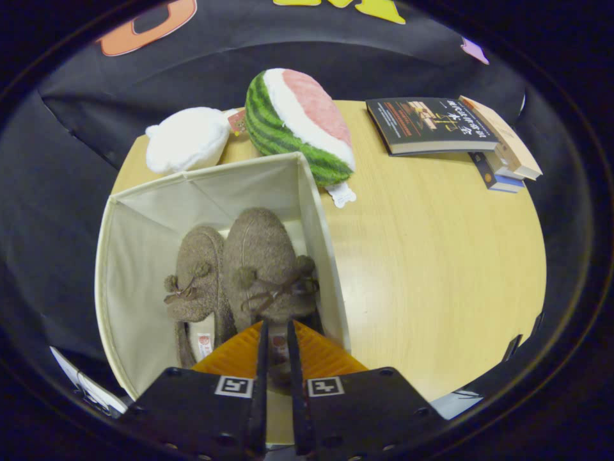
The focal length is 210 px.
**What's the z-distance of the point at (309,349) from the camera?**
9.6 centimeters

**When you look at this photo, can you tell me which of the two, the watermelon plush located at (299,125) or the top book located at (430,125), is positioned farther away from the camera that took it?**
The top book

**How far into the scene is the storage box located at (140,269), counting from the camera?**
16.8 centimeters

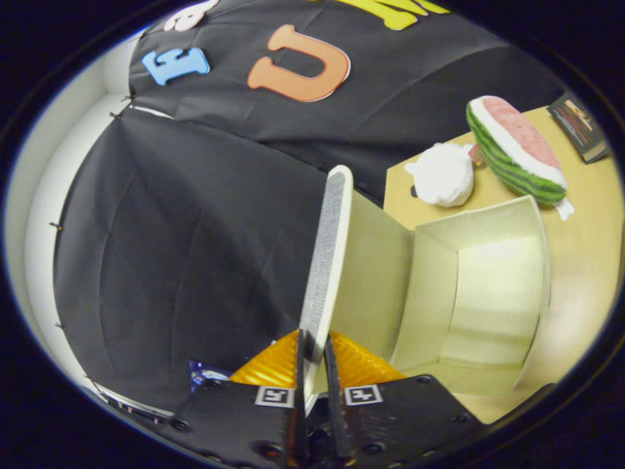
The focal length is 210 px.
**What's the z-distance of the point at (434,358) from the camera?**
25.6 centimeters

**When you look at this photo, can you tell me which of the two, the point at (254,234) or the point at (459,207), is positioned farther away from the camera that took it?**
The point at (254,234)

**How far into the scene is the point at (275,276), counting from the camera?**
88.3 centimeters

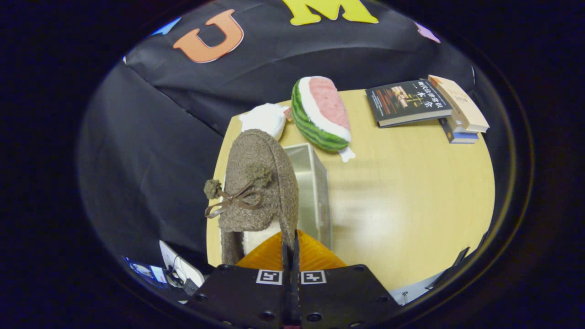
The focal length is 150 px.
**What's the z-distance of the point at (412,140) from the camera?**
33.6 centimeters

**When you look at this photo, can you tell me which of the two, the point at (230,118) or the point at (278,132), is positioned farther away from the camera that took it?**
The point at (230,118)

**How far into the scene is the point at (283,61), counting from the camera?**
45.5 centimeters

